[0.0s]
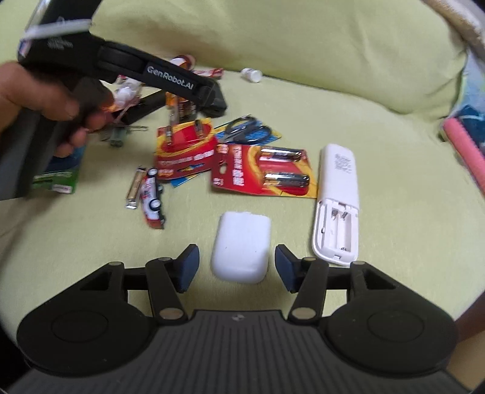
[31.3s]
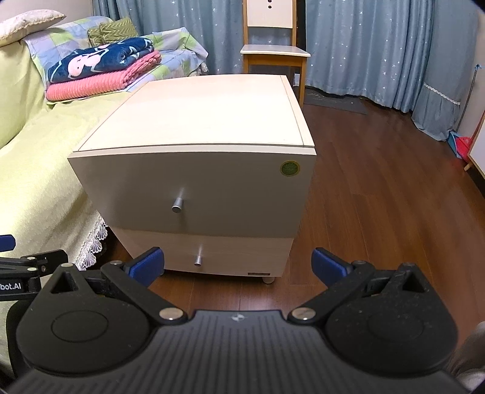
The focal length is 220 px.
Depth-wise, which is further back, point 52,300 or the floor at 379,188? floor at 379,188
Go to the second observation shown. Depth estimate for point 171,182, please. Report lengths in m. 0.361
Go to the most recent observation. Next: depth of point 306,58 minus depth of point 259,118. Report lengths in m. 0.668
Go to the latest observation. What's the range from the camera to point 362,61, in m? 1.441
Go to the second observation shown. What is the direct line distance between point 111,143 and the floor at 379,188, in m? 1.071
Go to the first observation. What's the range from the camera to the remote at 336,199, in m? 0.211
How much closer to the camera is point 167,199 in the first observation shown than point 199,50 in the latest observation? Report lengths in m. 1.180
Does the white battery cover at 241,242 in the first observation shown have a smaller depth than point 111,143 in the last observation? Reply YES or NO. YES
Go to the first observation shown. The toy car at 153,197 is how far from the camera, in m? 0.203
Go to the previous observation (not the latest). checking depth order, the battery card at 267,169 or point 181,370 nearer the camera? point 181,370
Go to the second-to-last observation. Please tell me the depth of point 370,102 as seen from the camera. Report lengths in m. 0.538
